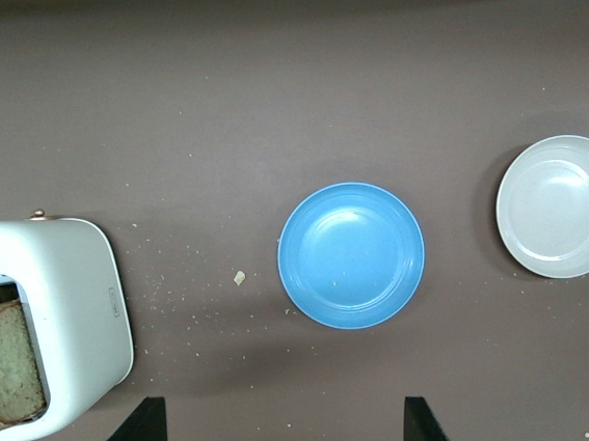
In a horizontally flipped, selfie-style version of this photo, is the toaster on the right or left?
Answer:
right
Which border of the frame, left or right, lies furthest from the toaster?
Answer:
right
